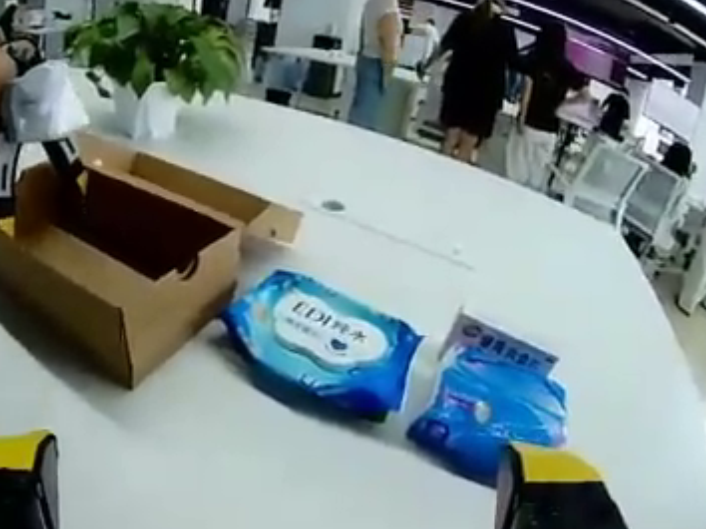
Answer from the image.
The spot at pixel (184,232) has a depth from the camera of 40 cm.
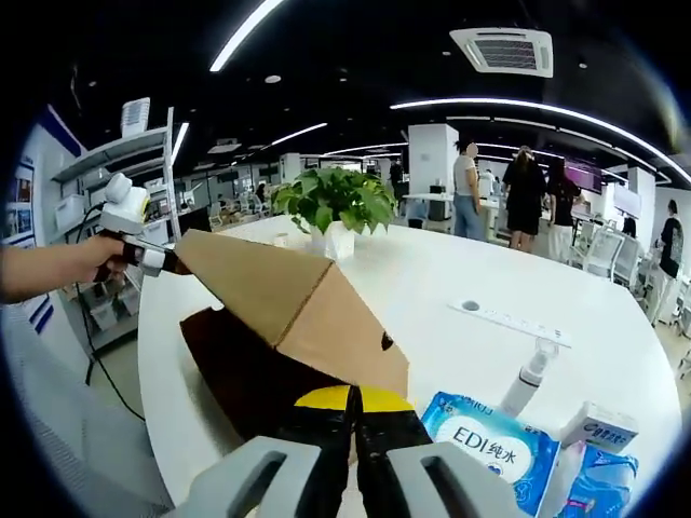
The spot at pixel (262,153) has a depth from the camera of 562 cm.
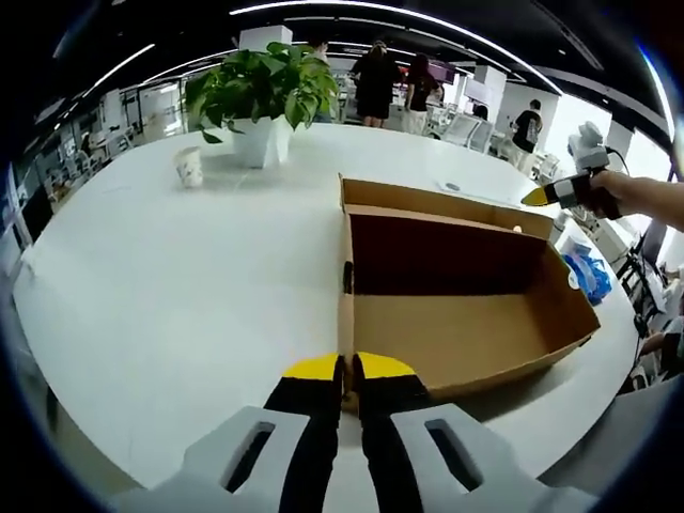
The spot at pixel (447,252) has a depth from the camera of 23 cm.
